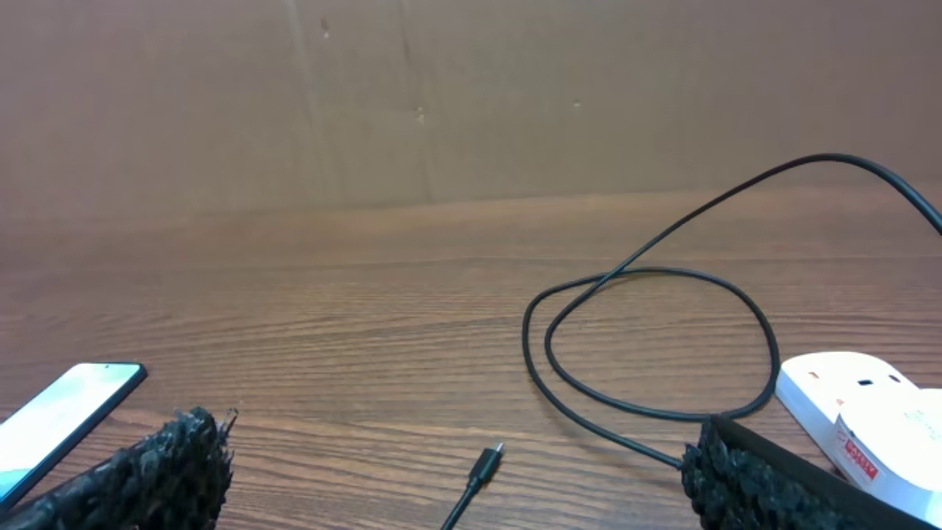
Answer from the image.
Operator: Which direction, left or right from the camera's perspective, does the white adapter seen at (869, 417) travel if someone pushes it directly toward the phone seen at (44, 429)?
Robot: left
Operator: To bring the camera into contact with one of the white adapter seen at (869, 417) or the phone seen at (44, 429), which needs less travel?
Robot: the white adapter
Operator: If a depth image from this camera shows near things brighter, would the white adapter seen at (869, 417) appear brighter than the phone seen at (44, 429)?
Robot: yes
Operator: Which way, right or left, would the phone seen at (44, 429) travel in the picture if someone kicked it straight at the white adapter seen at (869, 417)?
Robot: right
